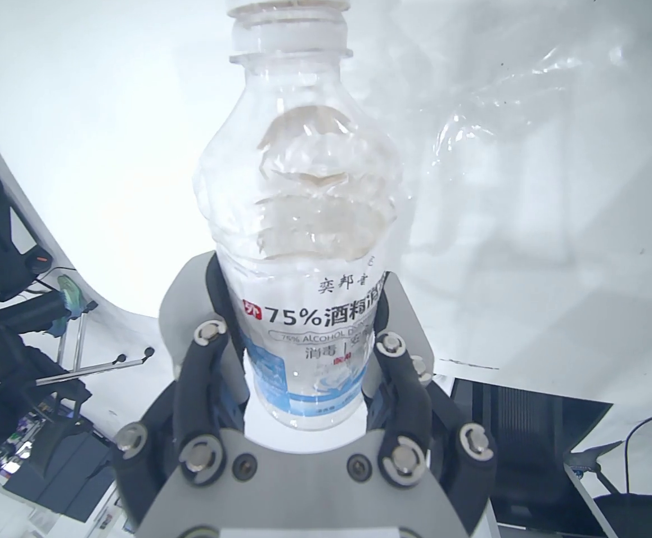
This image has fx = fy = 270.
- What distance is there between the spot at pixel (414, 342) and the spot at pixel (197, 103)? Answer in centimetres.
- Approximately 14.6cm.
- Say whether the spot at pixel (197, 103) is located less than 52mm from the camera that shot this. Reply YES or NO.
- NO.
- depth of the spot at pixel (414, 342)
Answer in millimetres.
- Approximately 99mm.
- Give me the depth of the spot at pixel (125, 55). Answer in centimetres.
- Approximately 11.9cm.
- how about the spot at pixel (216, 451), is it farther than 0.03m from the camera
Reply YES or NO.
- YES.
